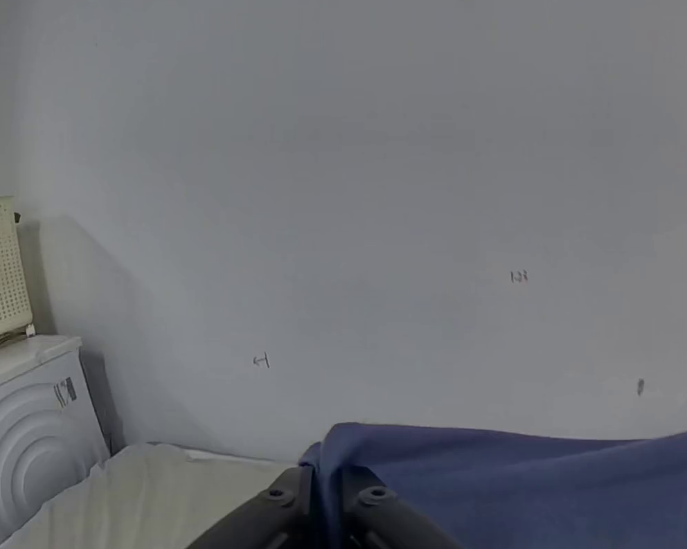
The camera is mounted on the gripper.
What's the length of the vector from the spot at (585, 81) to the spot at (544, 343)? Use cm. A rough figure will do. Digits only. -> 60
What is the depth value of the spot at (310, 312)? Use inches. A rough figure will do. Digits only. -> 37
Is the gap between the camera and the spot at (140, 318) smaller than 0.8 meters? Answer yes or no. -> No
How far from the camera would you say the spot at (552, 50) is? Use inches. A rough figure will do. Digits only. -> 28
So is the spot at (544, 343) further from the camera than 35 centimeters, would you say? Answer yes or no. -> Yes
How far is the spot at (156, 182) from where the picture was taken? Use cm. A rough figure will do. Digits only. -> 100
